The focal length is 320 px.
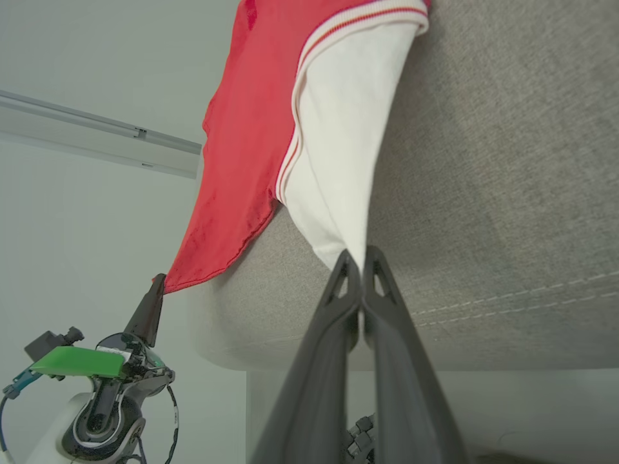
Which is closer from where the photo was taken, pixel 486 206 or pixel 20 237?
pixel 486 206

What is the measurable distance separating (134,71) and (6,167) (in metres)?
0.431

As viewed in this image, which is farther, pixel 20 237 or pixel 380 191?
pixel 20 237

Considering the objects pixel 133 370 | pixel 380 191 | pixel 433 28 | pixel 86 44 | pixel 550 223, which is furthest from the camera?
pixel 86 44

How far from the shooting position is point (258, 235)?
0.289 m

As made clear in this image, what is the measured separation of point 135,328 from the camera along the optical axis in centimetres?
35.1

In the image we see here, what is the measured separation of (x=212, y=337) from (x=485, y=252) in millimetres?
400

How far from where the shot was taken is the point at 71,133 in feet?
3.361

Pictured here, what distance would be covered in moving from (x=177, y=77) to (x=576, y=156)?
1048 millimetres

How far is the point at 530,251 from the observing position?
9.4cm

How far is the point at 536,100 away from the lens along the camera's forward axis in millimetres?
88

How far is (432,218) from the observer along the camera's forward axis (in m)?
0.124

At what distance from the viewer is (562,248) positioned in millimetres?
86

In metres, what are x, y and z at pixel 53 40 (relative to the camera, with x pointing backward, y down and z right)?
(-0.810, -0.465, -0.620)

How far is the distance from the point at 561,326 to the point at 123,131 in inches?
50.07

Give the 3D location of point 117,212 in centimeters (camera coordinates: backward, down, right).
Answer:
(-101.4, -5.7, -56.8)

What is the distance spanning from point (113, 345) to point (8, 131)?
97.5 centimetres

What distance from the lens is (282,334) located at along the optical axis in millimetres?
273

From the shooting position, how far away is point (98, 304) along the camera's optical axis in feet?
3.035

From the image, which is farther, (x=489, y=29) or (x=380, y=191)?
(x=380, y=191)

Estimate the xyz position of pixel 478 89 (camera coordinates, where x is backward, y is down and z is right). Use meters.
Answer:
(-0.103, -0.050, 0.059)

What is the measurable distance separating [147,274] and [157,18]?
678 millimetres

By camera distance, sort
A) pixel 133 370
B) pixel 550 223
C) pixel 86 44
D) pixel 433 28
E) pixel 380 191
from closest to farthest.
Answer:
pixel 550 223 → pixel 433 28 → pixel 380 191 → pixel 133 370 → pixel 86 44
